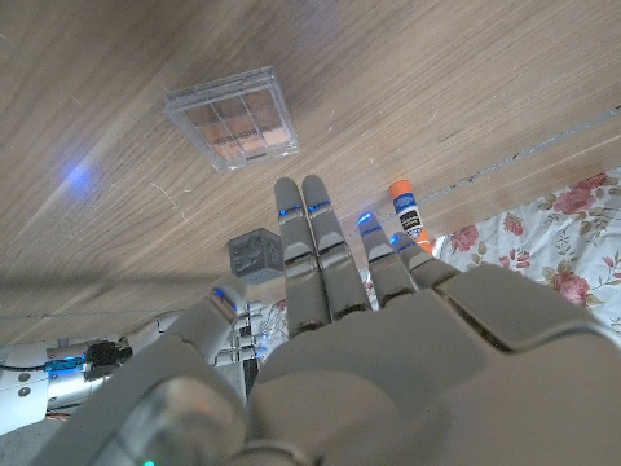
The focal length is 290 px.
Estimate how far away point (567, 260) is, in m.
0.536
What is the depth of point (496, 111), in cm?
28.1
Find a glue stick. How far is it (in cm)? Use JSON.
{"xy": [406, 209], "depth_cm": 35.2}
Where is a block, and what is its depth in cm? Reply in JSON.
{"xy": [256, 264], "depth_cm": 38.0}
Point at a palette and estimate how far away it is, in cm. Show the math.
Pixel: (228, 111)
Edges: (188, 135), (284, 108)
Size in pixels = √((284 - 188)² + (135 - 108)²) = 100 px
Physical size ≈ 6.8 cm
Depth = focal length × physical size / size in pixels = 290 × 6.8 / 100 = 19.7 cm
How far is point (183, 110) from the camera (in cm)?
18.1
